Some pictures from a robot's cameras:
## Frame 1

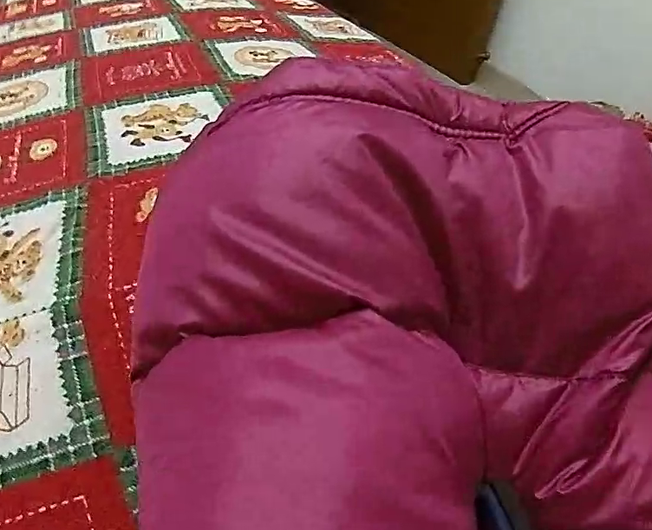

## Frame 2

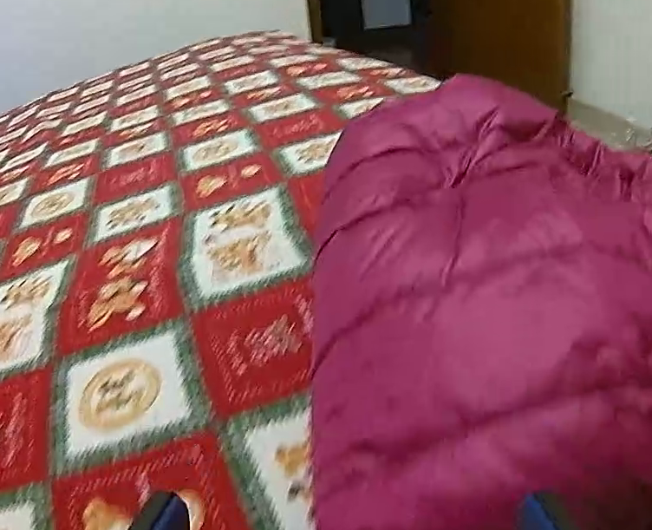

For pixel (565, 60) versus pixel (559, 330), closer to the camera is pixel (559, 330).
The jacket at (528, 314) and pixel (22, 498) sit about 253 millimeters from each other.
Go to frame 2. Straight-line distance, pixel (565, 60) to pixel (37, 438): 2395 millimeters.
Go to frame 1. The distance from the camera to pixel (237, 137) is 119 millimeters.
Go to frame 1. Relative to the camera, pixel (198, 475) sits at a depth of 74 millimeters.
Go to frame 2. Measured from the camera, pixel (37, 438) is 256 millimeters away.
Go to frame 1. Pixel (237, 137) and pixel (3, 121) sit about 268 millimeters from each other.
